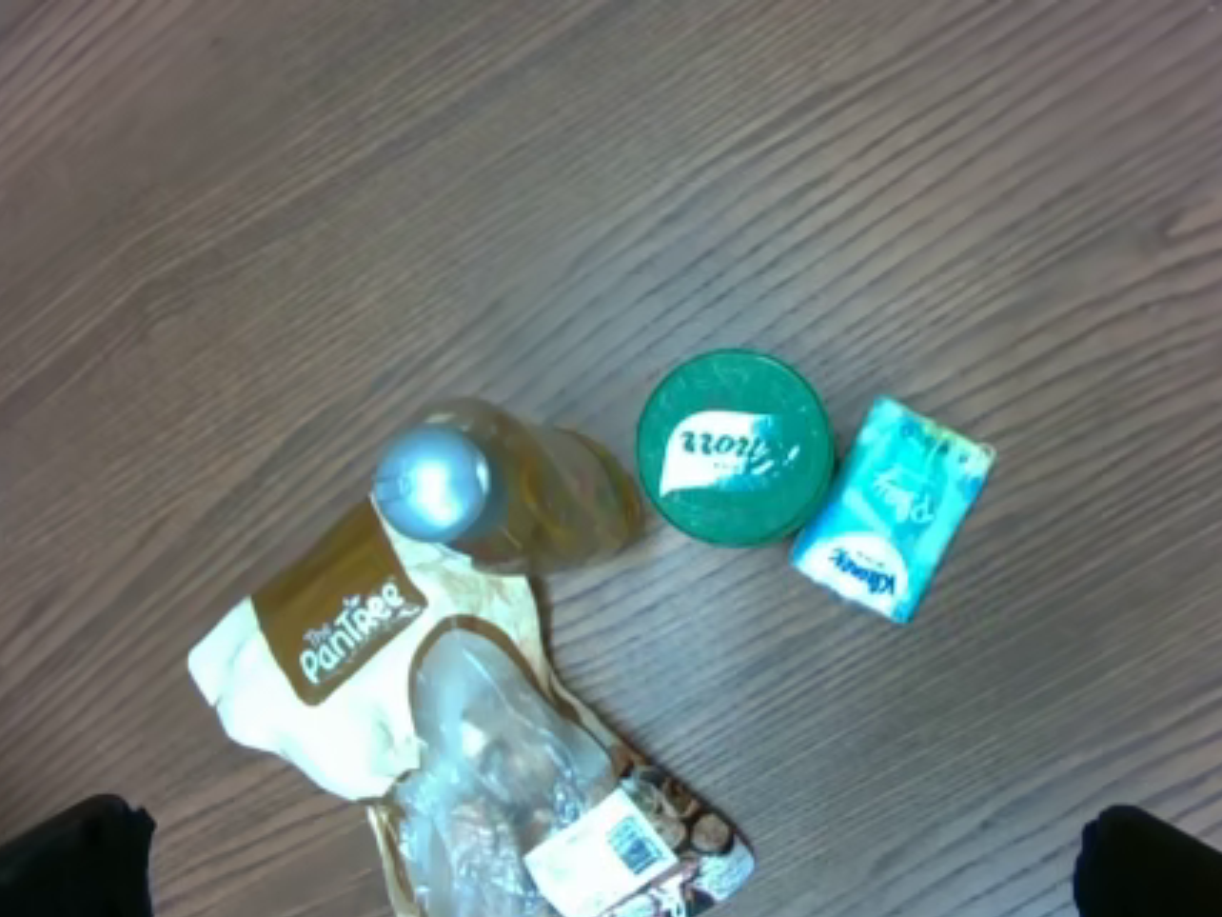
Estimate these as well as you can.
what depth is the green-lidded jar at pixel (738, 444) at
Roughly 11.8 inches from the viewpoint.
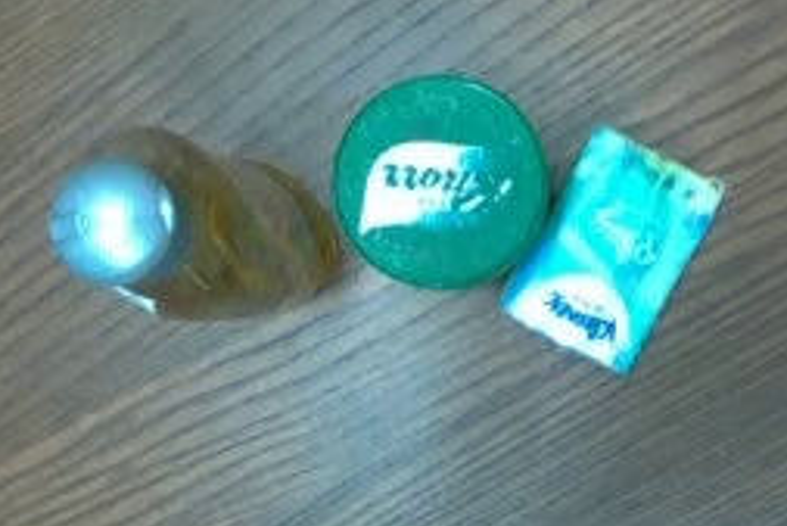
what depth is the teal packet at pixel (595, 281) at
Roughly 13.7 inches from the viewpoint.
